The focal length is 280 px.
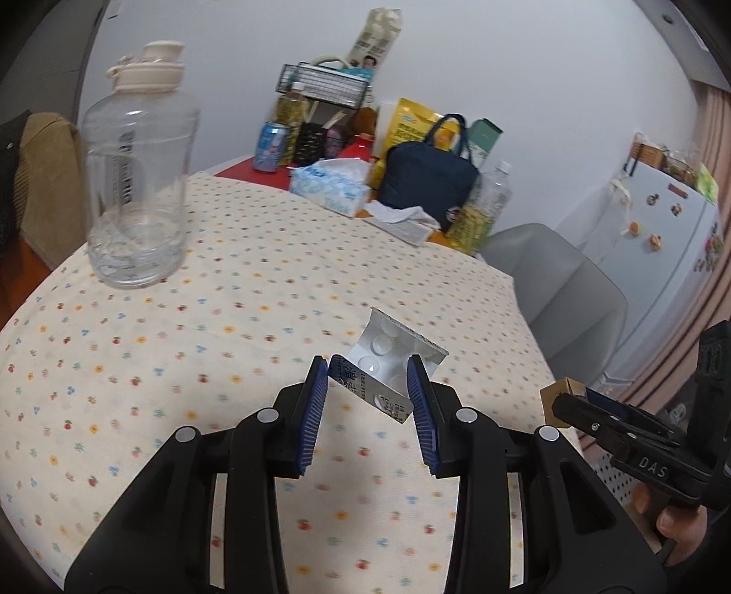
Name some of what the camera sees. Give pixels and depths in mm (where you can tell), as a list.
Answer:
- big clear water jug [136, 182]
- empty blister pack [389, 365]: 130 mm

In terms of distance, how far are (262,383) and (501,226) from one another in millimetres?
1084

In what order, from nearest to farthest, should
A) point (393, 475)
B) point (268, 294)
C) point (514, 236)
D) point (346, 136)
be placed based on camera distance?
1. point (393, 475)
2. point (268, 294)
3. point (514, 236)
4. point (346, 136)

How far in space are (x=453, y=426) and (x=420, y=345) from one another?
0.183 ft

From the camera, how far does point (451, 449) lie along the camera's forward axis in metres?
0.066

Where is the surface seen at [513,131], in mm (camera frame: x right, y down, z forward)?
(539, -584, 792)

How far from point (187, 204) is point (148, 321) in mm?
242

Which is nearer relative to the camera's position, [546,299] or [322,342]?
[322,342]

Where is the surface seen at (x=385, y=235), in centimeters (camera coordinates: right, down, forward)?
(3.8, -10.4, 50.3)

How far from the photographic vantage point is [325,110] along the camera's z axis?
26.73 inches

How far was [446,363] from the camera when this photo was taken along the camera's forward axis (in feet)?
0.959

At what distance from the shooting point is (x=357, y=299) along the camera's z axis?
325 millimetres

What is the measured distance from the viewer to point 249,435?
0.213 ft

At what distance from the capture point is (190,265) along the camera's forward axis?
262 mm

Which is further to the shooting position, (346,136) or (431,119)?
(346,136)

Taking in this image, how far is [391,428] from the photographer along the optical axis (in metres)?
0.207

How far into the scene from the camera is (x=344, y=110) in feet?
2.261

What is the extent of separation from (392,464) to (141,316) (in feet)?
0.794
